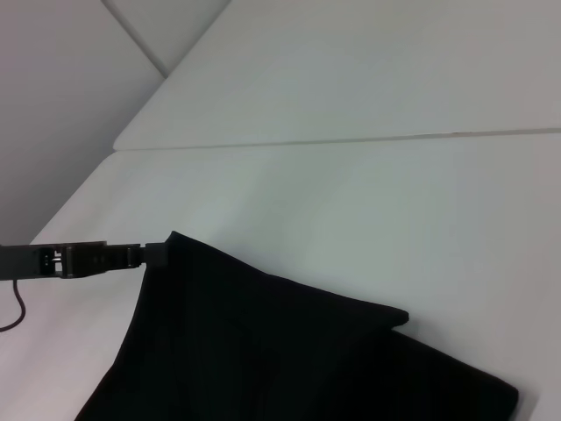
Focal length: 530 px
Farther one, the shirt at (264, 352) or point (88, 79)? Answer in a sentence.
Of the two, the shirt at (264, 352) and point (88, 79), the farther is point (88, 79).
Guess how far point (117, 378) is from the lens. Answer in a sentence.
The distance from the camera to point (117, 378) is 43.2 centimeters.
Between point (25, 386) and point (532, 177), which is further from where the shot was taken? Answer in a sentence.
Of point (532, 177) and point (25, 386), the camera is farther from point (25, 386).
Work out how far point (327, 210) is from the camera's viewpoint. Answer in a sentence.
Seen from the camera, point (327, 210) lies at a depth of 44.6 centimeters.
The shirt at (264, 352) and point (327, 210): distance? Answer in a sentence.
The direct distance between the shirt at (264, 352) and point (327, 210) works out to 13.6 centimeters.
